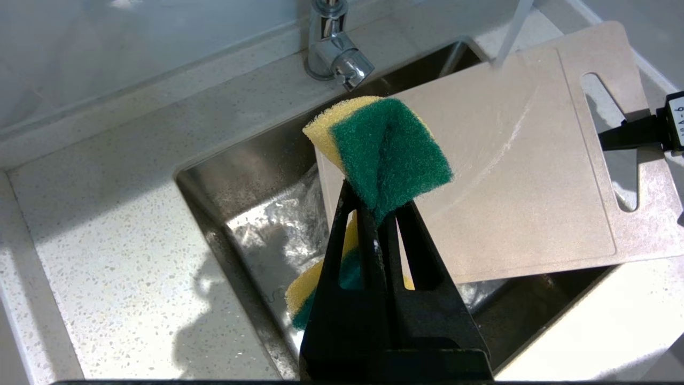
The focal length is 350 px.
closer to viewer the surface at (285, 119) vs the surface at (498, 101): surface at (498, 101)
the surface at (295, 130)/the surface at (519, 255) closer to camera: surface at (519, 255)
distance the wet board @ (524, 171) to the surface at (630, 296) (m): 0.230
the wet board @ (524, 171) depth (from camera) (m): 0.375
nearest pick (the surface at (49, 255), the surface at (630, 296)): surface at (49, 255)
